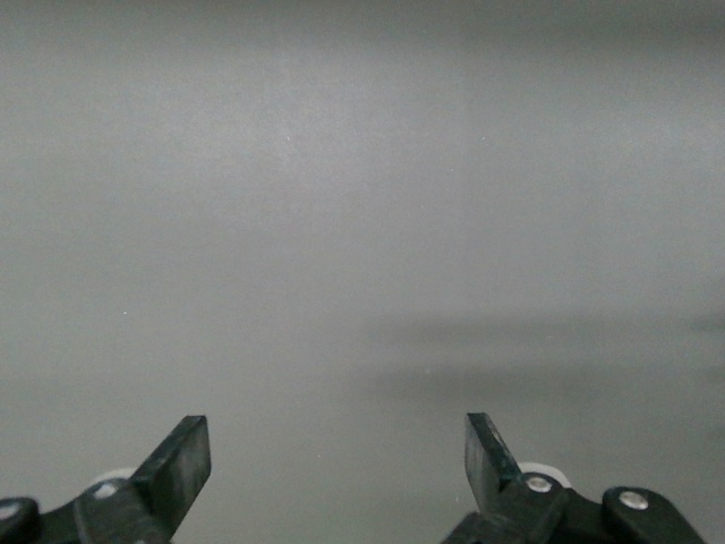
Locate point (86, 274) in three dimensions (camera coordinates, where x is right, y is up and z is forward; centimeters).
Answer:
(-34.7, 0.3, 54.1)

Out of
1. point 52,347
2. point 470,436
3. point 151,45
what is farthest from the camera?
point 52,347

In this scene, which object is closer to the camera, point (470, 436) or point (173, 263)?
point (470, 436)

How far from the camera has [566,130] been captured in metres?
0.51

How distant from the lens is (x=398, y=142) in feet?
1.69

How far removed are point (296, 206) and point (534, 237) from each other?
0.29 metres

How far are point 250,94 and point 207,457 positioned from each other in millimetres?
455

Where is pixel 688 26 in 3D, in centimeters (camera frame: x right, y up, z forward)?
(36.2, 28.1, 49.1)

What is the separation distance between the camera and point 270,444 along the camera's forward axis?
1.867 feet

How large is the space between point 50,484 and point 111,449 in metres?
0.10

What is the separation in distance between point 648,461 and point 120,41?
0.83 m

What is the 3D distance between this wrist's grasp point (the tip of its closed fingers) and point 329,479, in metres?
0.46

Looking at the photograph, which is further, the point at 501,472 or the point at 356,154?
the point at 356,154

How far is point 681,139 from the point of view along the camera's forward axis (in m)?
0.51

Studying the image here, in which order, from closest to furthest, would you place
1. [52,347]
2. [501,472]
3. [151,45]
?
1. [501,472]
2. [151,45]
3. [52,347]

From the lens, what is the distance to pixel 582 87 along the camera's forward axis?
1.647ft

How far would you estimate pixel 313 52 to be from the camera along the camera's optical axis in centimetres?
50.1

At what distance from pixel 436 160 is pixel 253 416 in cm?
39.4

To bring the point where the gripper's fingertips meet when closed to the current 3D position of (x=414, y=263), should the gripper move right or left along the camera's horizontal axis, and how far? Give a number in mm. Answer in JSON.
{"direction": "right", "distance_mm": 68}

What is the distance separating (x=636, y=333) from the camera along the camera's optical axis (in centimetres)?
54.3

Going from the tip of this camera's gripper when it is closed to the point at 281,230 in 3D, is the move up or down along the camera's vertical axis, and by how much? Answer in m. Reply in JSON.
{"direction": "up", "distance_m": 0.118}

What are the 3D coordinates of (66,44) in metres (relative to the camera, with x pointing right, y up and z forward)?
(-0.348, 0.269, 0.505)

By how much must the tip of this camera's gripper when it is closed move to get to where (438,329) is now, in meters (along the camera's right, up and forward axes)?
(0.101, -0.002, 0.380)

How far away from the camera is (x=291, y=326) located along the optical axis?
0.55m

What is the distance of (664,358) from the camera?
54.7cm

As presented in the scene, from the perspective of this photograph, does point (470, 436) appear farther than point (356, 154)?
No

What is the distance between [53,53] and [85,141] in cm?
10.2
